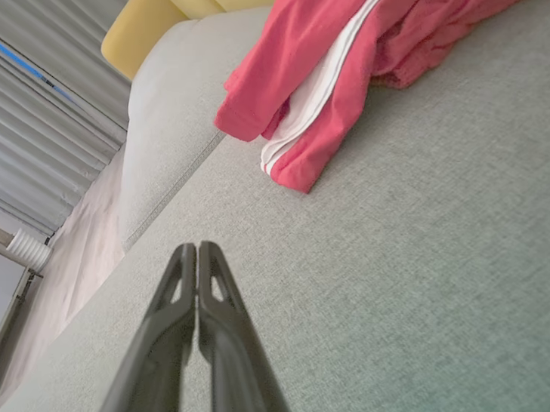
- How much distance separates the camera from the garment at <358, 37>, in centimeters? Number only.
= 22.2
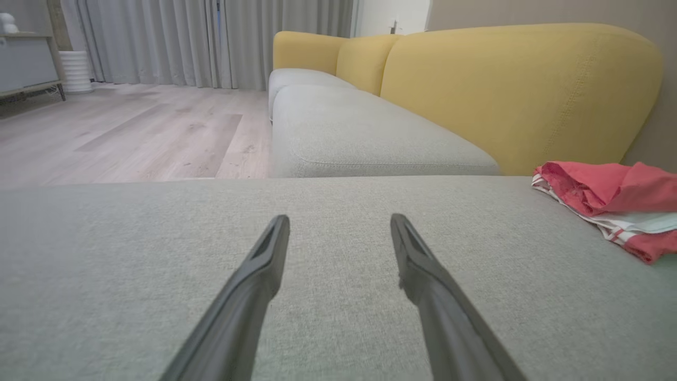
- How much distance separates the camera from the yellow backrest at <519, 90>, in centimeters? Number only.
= 64.9
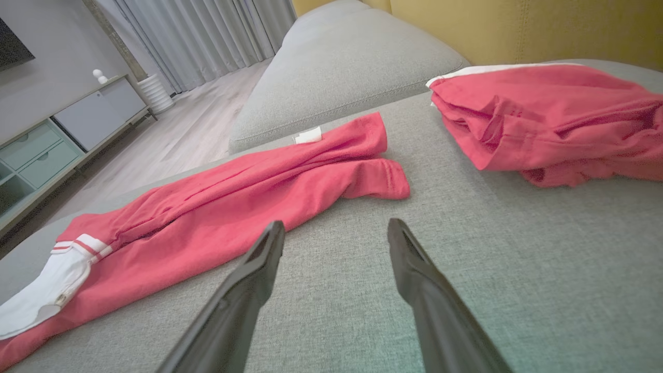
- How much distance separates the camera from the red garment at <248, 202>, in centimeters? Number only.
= 22.3
